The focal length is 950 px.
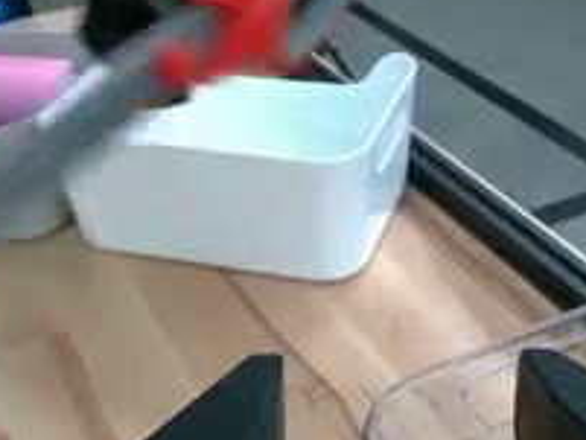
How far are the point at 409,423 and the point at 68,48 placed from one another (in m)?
0.363

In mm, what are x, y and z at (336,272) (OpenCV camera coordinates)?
(24, 29, 520)

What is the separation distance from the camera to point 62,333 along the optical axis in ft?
1.669

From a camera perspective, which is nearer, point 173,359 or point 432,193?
point 173,359

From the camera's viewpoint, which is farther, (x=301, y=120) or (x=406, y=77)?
(x=301, y=120)

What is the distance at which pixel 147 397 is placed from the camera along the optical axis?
0.461m

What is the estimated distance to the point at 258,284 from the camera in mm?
531

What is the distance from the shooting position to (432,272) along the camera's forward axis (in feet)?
1.722

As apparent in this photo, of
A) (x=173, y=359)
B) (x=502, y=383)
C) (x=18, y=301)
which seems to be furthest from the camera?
(x=18, y=301)

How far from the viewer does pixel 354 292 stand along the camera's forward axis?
516 millimetres

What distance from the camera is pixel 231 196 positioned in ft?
1.665

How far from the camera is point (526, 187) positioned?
2.131 meters

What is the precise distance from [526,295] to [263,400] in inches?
16.84

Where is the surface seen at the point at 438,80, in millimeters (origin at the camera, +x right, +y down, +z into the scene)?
(403, -384, 2625)

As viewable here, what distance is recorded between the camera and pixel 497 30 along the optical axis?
113.29 inches

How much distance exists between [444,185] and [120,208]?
192mm

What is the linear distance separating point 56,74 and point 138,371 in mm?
239

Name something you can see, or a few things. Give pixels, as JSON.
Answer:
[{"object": "grey blades", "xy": [33, 150]}]
